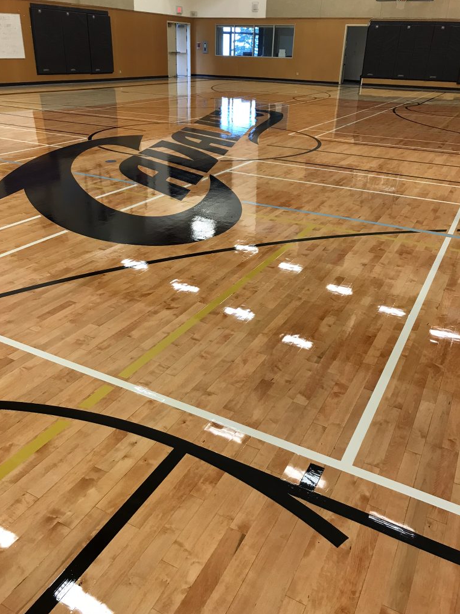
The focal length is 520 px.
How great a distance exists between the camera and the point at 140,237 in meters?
5.48

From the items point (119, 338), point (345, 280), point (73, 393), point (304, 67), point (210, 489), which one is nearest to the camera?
point (210, 489)

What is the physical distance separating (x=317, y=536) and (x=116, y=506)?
89 centimetres

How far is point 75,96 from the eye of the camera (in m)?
17.5

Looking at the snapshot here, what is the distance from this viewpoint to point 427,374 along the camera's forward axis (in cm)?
336

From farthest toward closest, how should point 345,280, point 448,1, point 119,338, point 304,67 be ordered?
point 304,67, point 448,1, point 345,280, point 119,338

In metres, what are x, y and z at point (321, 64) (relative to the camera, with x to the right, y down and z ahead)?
(4.27, -11.31, 24.38)

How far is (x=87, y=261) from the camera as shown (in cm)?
486

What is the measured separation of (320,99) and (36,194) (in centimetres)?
1444

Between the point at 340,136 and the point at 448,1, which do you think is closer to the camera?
the point at 340,136

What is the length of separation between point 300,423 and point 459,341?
1.58 metres

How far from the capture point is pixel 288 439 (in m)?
2.77

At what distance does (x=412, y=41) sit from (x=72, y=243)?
21218 mm

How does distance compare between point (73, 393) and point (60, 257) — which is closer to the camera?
point (73, 393)

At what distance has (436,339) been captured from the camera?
148 inches

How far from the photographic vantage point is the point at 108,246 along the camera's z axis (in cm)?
522

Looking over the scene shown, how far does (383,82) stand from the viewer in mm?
22461

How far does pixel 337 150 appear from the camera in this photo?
10112 millimetres

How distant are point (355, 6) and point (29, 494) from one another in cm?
2511

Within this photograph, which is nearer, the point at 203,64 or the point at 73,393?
the point at 73,393

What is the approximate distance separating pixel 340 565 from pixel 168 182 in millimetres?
6304

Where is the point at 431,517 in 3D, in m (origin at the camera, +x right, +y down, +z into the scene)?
(0.90, 0.94, 2.34)

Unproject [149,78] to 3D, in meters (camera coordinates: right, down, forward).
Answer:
(-3.92, -11.10, 25.39)
